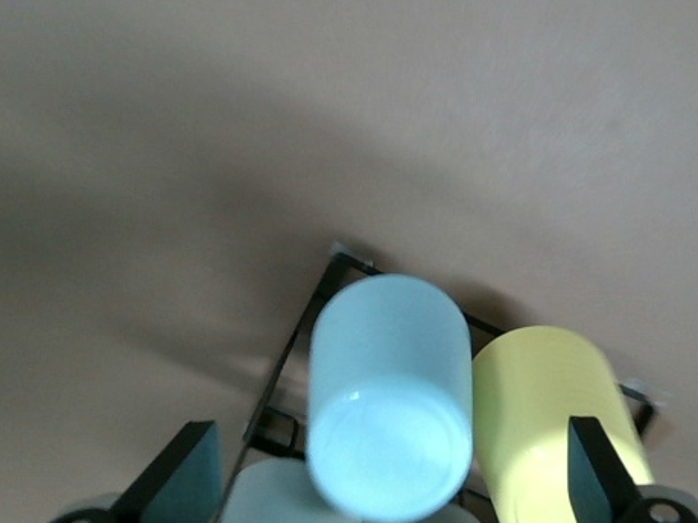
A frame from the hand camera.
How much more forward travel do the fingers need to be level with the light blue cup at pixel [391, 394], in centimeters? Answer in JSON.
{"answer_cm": 4.9}
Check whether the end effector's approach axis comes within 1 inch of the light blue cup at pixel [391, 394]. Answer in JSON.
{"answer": true}
